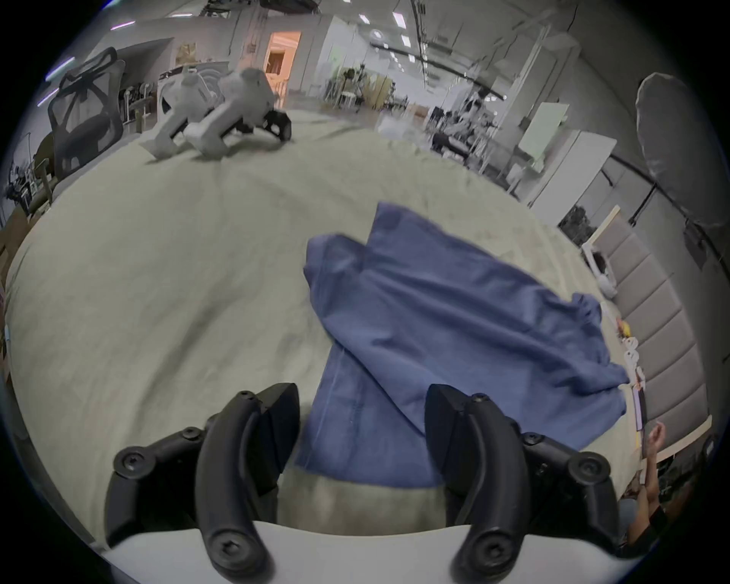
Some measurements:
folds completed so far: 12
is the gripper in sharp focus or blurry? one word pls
Sharp

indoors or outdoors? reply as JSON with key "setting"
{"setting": "indoors"}

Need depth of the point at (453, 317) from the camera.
181mm

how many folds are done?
12 folds are done so far.

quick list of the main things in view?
blue cloth, black gripper fingers, white device, office chair

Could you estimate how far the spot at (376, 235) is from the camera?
226mm

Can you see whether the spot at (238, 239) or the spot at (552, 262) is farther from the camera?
The spot at (552, 262)

